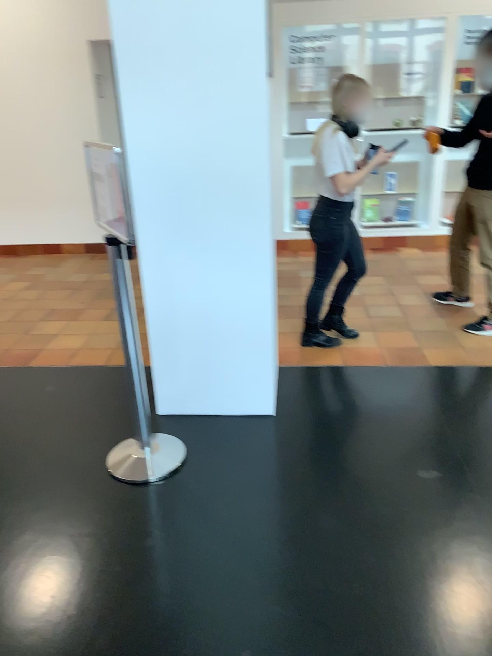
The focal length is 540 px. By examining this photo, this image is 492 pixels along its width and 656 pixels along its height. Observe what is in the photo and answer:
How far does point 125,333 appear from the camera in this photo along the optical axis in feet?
7.36

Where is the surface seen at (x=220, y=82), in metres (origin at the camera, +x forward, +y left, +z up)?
(2.20, 0.10, 0.97)

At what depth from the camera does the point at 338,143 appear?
2.92 m

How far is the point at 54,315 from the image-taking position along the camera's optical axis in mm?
4312

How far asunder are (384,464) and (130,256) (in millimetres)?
1404

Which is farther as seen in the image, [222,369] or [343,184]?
[343,184]

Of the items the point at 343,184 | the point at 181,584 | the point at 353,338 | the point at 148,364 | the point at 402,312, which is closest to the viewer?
the point at 181,584

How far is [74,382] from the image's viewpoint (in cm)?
323

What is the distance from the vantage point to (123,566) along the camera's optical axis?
1.90 metres

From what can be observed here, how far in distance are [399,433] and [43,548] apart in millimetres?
1629

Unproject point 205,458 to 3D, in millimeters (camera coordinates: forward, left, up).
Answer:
(2475, 182, -627)

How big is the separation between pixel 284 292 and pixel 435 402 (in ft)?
6.52

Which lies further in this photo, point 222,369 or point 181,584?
point 222,369

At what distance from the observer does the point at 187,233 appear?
8.08 feet

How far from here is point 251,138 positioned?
227 cm

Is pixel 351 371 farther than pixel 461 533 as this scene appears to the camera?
Yes

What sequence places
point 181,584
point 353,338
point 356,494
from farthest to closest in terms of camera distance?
point 353,338
point 356,494
point 181,584

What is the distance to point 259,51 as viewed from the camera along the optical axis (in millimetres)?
2160

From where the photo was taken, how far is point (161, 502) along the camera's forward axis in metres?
2.20

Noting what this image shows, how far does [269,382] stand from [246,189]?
0.97m

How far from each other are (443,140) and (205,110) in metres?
1.97

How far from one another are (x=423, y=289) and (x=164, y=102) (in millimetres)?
2963

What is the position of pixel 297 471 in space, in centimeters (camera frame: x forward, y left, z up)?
(236, -23, -65)
